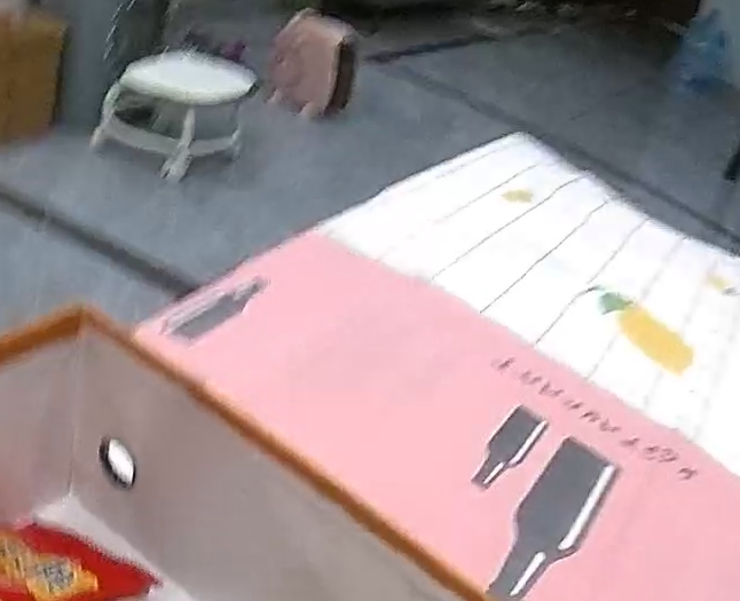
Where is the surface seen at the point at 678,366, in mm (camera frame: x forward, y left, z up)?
(704, -266, -45)

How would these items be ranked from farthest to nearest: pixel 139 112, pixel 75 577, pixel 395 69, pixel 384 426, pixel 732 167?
pixel 732 167 > pixel 395 69 > pixel 139 112 > pixel 384 426 > pixel 75 577

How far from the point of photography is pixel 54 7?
1.605 m

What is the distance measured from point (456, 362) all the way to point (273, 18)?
2526 millimetres

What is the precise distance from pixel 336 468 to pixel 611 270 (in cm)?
45.4

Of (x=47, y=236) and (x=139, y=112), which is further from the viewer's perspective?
(x=139, y=112)

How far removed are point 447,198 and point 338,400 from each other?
0.371 meters

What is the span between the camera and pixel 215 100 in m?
1.595

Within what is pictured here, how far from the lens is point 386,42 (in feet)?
10.004

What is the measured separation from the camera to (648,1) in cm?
516.6

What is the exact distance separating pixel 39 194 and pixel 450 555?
1.250 metres

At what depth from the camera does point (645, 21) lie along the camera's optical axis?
207.16 inches

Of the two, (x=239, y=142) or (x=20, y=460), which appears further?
(x=239, y=142)

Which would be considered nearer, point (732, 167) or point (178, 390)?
point (178, 390)

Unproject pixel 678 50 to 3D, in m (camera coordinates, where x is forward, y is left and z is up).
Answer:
(4.646, -1.810, 1.514)

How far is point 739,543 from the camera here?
20.76 inches

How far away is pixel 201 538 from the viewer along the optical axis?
339mm

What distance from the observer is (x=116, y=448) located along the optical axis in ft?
1.152

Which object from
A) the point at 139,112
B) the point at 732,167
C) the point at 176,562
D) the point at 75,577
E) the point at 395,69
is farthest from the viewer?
the point at 732,167

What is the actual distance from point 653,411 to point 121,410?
0.433 meters

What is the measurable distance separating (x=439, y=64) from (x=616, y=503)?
265.9cm

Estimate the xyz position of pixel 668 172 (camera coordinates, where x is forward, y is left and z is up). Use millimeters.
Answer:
(2829, -1030, 477)

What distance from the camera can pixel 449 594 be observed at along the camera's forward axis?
0.269 metres
